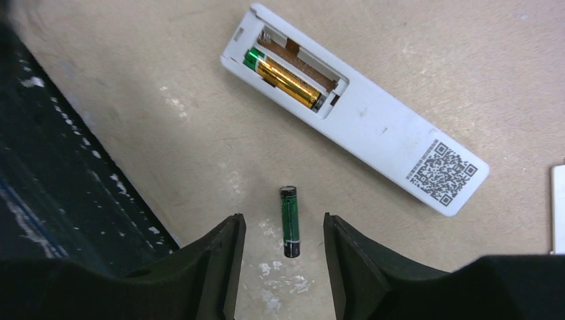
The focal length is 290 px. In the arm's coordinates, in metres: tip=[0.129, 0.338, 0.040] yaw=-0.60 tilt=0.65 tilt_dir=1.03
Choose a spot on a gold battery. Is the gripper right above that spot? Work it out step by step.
Gold battery: at (275, 73)
Spot straight below the gripper: (286, 202)
Error right in the picture: about -0.005 m
Error up in the picture: about 0.071 m
Picture right, in the arm's axes = (cos(yaw), sin(yaw)) = (cos(-0.60), sin(-0.60)) = (0.825, -0.565)
Picture up, in the arm's axes = (-sin(yaw), cos(yaw)) = (0.565, 0.825)
Move = error right * picture right + error up * picture up = -0.005 * (0.825, -0.565) + 0.071 * (0.565, 0.825) = (0.036, 0.061) m
Target = tip + move = (0.129, 0.338) + (0.036, 0.061) = (0.165, 0.399) m
Distance to move = sqrt(0.036^2 + 0.061^2) = 0.071 m
Lined up (within 0.02 m)? 0.071 >= 0.02, so no
